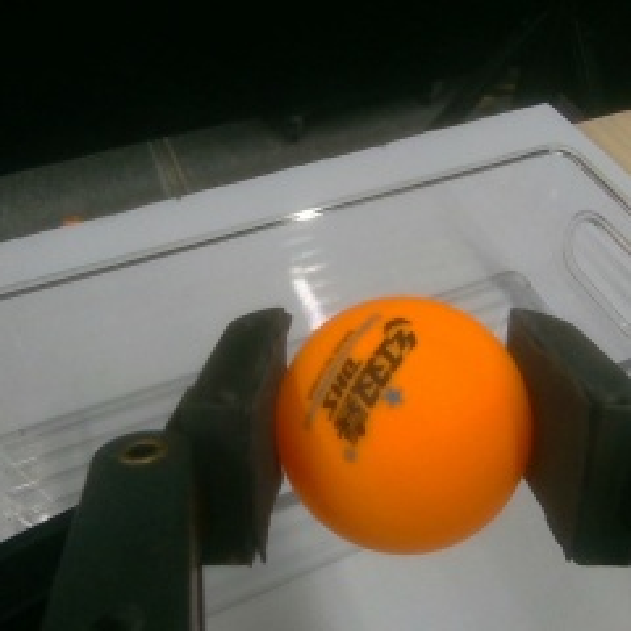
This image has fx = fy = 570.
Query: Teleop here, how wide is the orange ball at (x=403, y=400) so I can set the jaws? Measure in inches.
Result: 1.4 in
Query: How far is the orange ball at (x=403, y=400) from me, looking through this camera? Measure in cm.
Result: 7.4 cm
